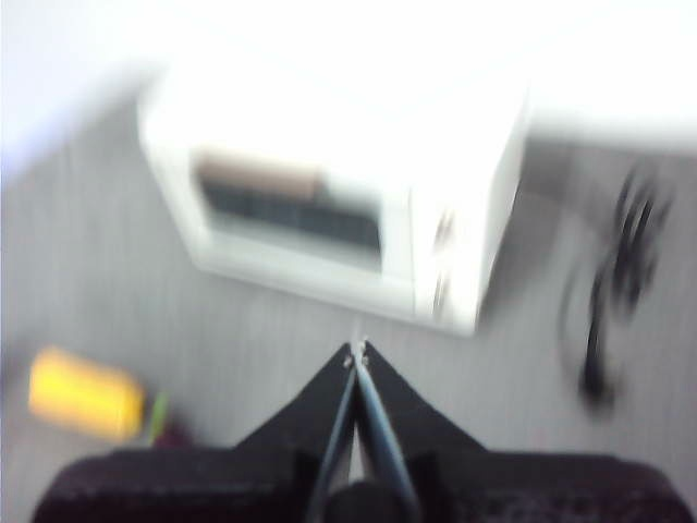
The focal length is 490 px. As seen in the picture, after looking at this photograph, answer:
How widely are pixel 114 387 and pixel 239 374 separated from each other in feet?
0.39

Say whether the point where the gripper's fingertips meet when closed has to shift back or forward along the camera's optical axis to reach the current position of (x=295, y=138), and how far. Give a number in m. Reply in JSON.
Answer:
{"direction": "forward", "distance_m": 0.303}

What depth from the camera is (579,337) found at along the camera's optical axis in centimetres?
51.0

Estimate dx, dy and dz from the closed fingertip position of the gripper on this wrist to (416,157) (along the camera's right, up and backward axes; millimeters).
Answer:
(49, 111, -274)

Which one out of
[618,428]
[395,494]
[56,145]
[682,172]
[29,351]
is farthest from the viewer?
[56,145]

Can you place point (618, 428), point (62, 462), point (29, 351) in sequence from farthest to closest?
1. point (29, 351)
2. point (62, 462)
3. point (618, 428)

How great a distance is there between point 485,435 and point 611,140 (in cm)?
51.3

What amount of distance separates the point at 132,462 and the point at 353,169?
1.272ft

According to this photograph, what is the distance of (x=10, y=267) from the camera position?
672 mm

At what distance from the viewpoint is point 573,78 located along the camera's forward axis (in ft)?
2.32

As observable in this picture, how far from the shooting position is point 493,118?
0.44 m

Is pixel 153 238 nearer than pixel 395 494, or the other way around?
pixel 395 494

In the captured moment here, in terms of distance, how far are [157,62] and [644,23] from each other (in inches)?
30.73

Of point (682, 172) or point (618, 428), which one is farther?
point (682, 172)

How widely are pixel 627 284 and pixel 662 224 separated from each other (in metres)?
0.13

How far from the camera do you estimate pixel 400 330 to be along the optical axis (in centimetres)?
54.0

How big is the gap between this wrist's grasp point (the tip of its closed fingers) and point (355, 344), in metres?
0.40

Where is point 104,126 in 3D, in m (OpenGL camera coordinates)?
(-0.469, 0.246, -0.914)

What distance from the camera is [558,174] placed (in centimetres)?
69.5

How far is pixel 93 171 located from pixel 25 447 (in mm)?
481

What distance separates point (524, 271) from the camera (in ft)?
1.90

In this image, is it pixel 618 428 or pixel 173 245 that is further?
pixel 173 245

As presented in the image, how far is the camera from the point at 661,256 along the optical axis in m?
0.57

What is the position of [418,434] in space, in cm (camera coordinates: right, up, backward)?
(1.0, -3.0, -8.4)

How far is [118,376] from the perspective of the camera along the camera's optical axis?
532mm

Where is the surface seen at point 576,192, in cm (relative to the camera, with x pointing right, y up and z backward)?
(29.6, 9.1, -66.6)

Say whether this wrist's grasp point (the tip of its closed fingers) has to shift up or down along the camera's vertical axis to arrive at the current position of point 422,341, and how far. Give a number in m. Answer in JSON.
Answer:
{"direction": "down", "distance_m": 0.062}
